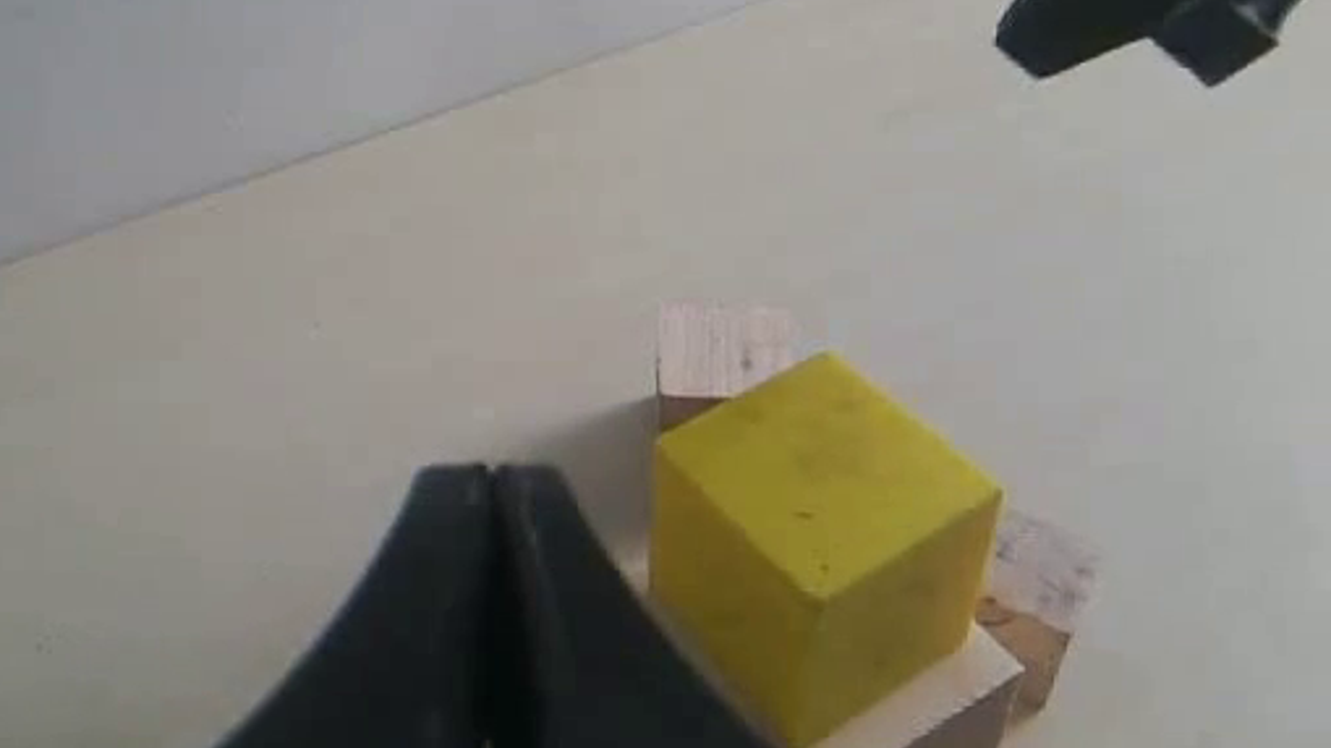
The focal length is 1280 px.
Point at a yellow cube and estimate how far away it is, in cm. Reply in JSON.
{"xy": [822, 532], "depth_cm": 30.0}
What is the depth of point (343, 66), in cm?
66.8
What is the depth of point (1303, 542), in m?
0.456
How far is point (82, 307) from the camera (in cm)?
60.1
